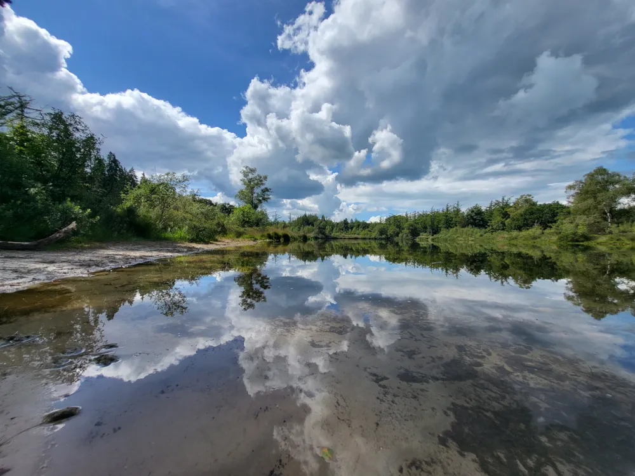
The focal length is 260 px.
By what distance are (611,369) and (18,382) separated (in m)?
7.80

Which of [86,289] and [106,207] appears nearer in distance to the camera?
[86,289]

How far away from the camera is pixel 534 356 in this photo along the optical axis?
13.8 feet

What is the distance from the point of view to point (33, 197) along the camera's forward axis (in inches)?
482

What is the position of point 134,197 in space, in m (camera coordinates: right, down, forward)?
(-17.15, -3.79, 24.64)

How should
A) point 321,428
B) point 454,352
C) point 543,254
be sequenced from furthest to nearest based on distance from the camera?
point 543,254 → point 454,352 → point 321,428

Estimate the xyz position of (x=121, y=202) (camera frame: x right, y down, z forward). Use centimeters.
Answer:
(-1767, -324, 2366)

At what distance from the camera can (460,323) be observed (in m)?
5.64

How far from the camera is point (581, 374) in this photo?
3.68 m

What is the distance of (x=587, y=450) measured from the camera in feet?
7.68

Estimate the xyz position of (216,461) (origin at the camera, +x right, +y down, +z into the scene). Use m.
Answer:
(-0.79, 1.75, 2.05)

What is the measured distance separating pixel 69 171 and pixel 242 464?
20.3 meters

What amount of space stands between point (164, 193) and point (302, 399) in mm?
28030

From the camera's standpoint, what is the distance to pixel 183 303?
21.5ft

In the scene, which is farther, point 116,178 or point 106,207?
point 116,178

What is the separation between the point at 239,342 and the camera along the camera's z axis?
4367 mm

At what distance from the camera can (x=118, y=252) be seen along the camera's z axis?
1453cm

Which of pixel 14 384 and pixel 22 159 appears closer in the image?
pixel 14 384

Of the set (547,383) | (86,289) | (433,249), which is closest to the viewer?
(547,383)

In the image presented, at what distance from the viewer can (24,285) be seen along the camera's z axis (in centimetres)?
703

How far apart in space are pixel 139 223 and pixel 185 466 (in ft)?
80.0

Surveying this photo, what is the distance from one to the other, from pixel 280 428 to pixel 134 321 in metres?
4.22

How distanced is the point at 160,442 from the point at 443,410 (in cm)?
275
